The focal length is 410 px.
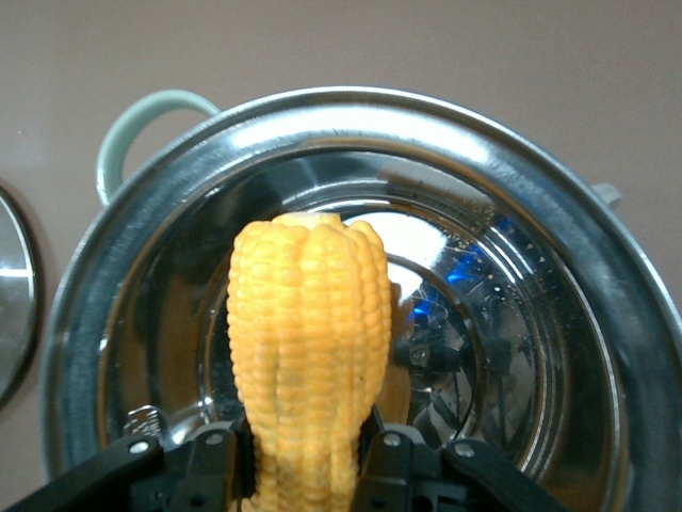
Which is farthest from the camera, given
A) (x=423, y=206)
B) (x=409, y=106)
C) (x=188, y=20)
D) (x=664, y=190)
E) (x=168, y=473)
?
(x=188, y=20)

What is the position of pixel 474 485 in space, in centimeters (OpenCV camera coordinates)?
(3.1, 5.5, 9.8)

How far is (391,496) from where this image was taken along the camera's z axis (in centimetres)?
8.6

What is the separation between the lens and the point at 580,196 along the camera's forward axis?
12.8 centimetres

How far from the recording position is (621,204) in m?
0.246

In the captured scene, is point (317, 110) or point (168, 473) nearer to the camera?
point (168, 473)

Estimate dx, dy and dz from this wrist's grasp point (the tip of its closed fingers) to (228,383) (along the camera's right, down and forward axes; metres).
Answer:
(-0.058, 0.015, 0.081)

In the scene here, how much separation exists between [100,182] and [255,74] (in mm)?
168

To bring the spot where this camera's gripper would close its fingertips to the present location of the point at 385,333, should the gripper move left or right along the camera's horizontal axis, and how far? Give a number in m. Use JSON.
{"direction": "right", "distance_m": 0.024}

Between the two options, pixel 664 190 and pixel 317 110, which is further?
pixel 664 190

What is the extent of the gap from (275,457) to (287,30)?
0.294m

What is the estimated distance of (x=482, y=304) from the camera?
0.737 ft

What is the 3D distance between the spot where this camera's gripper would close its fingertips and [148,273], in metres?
0.099

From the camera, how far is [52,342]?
0.563 ft

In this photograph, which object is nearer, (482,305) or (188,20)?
(482,305)

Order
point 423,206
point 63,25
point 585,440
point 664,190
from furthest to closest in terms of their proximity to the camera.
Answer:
1. point 63,25
2. point 664,190
3. point 423,206
4. point 585,440

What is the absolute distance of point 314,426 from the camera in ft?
0.404

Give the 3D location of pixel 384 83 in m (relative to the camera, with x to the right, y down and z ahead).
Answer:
(0.028, -0.121, 0.286)

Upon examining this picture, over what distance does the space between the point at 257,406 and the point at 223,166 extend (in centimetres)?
9.7

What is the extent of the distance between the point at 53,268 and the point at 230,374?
0.695 feet

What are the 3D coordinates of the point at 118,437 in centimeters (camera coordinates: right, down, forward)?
(-10.5, 8.4, 19.0)

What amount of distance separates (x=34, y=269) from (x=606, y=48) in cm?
45.6

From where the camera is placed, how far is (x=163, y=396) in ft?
0.714

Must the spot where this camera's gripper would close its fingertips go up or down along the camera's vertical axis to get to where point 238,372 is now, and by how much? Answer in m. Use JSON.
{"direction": "up", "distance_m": 0.024}

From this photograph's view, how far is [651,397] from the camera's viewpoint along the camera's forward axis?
0.128 meters

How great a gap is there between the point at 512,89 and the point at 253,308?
9.23 inches

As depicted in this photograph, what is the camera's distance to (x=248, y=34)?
31.3 centimetres
